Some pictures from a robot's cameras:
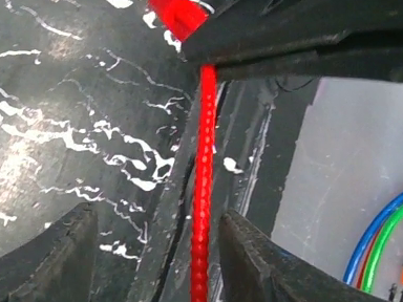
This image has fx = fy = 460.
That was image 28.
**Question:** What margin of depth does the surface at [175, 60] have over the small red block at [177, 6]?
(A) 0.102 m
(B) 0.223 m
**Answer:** (B)

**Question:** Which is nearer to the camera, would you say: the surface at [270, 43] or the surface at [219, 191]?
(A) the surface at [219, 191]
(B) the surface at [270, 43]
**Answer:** (B)

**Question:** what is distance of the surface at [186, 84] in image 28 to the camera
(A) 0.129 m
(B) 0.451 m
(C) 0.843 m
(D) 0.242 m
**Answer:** (B)

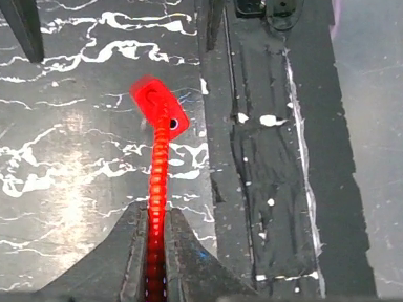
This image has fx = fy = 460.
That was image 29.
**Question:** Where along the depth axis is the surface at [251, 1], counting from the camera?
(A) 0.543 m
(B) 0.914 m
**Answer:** (A)

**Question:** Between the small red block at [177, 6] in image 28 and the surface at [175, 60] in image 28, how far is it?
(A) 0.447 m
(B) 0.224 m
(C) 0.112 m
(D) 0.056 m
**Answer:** (B)

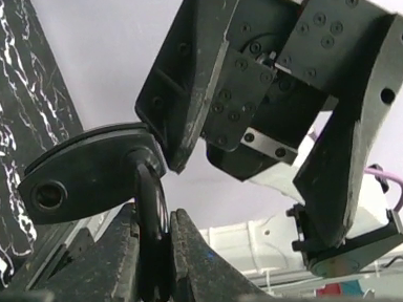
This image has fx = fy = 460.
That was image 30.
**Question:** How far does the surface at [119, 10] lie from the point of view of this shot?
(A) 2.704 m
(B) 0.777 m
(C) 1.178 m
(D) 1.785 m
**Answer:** (B)

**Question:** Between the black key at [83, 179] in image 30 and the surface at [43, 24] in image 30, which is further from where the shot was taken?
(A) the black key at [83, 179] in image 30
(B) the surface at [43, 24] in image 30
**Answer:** (B)

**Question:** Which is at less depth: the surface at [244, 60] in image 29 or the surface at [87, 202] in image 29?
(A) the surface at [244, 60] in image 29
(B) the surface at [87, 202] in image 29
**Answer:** (B)

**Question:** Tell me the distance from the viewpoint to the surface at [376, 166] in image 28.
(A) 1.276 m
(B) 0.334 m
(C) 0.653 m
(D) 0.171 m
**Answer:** (C)

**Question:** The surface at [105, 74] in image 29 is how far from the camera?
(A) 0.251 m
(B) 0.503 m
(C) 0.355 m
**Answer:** (B)

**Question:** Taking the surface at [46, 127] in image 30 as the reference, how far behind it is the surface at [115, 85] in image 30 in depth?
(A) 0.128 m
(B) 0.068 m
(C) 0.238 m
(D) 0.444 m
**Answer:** (A)

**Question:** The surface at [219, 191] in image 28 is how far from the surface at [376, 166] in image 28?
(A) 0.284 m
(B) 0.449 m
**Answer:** (A)

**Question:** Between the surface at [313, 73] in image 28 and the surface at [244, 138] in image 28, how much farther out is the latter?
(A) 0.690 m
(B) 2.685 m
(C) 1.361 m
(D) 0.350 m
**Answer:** (D)

